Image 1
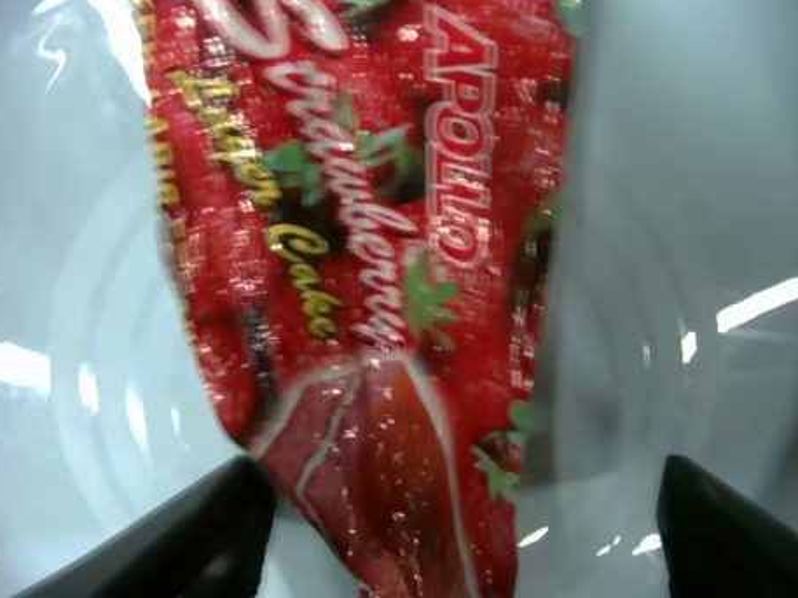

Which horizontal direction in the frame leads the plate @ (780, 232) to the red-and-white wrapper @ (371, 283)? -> Left
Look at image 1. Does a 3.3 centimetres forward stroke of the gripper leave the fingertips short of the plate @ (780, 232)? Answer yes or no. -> No
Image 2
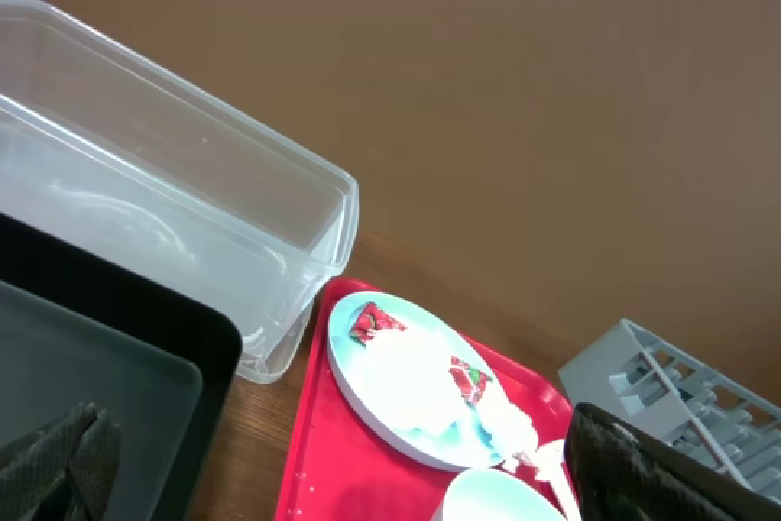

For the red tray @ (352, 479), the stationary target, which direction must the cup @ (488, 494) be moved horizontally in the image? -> Left
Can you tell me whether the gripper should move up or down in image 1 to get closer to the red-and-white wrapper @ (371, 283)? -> Up
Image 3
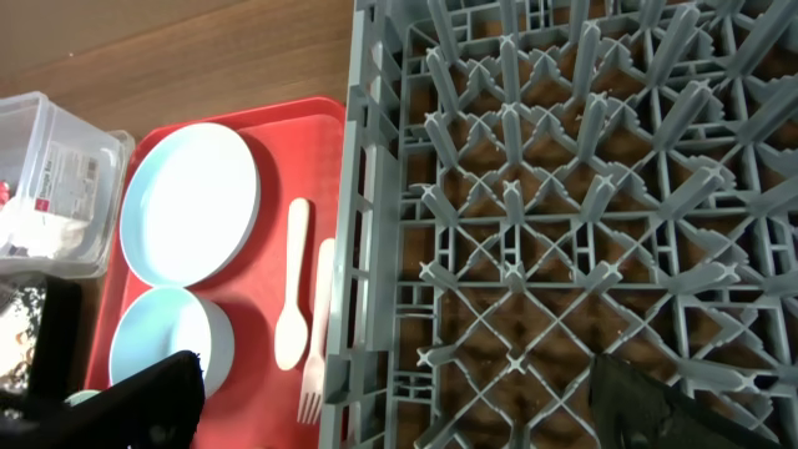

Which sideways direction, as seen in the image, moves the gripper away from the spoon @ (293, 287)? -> Right
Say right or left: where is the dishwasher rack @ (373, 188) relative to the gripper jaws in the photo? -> Left
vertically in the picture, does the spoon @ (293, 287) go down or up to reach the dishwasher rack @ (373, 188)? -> Up
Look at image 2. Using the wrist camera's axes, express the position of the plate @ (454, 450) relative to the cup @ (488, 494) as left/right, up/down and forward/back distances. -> 0.8 centimetres left; 0.5 centimetres up; 5.5 centimetres forward
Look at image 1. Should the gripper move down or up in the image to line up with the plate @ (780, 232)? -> Up
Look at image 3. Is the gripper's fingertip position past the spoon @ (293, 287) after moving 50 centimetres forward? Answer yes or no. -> Yes
